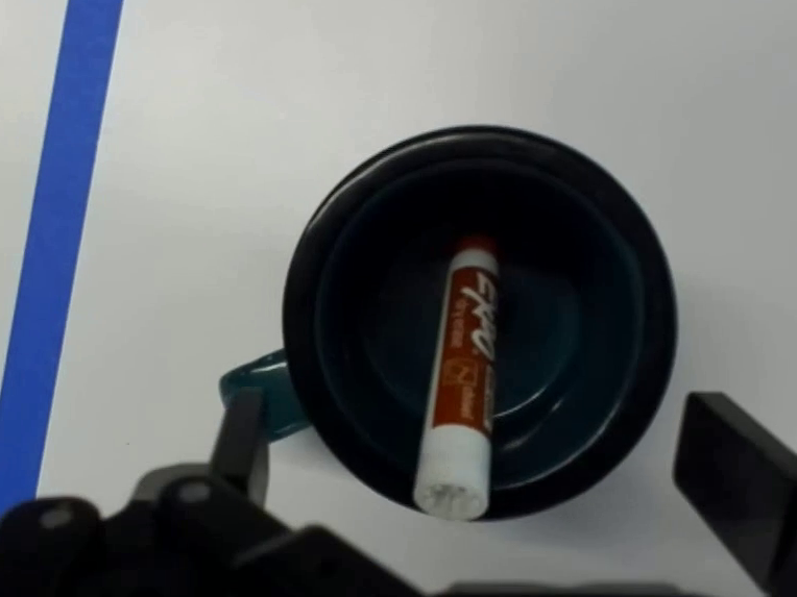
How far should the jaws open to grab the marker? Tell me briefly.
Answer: Looks like 0.7 inches.
